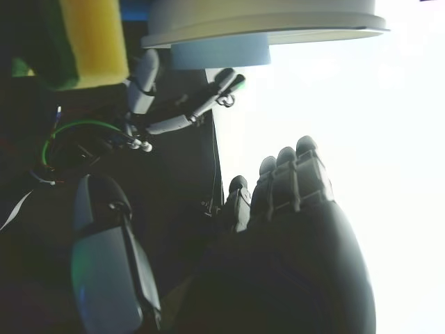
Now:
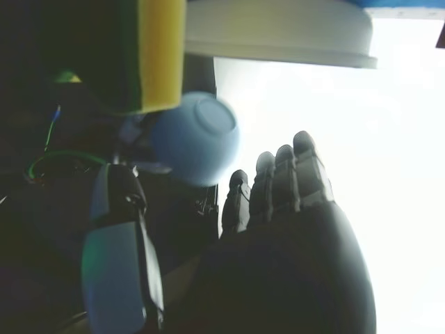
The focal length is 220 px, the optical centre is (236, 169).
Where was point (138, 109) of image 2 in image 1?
[75, 80]
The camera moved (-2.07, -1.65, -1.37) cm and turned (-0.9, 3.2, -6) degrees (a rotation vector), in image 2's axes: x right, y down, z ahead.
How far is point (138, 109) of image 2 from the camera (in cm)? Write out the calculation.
Match in image 1: (75, 80)
Lens distortion: too large to triangulate
Depth ≈ 9.0 cm
